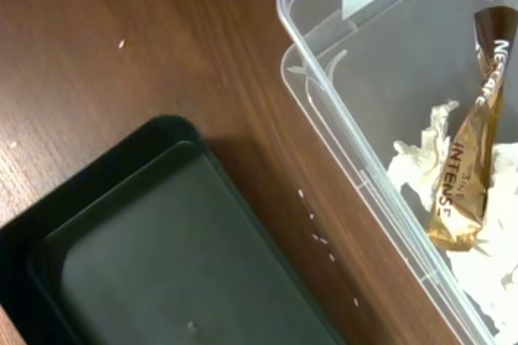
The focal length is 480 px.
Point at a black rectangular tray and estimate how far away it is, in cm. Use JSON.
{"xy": [172, 323], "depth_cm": 37.0}
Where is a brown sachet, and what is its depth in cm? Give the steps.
Location: (455, 222)
Edge pixels: (449, 248), (505, 8)
Size in the image = √((505 − 449)² + (248 − 8)²) = 246 px
Physical size ≈ 16.9 cm
Distance from the camera = focal length × physical size / size in the image = 480 × 16.9 / 246 = 33.0 cm
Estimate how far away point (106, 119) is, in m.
0.376
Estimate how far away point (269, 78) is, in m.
0.373
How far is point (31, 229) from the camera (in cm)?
35.5
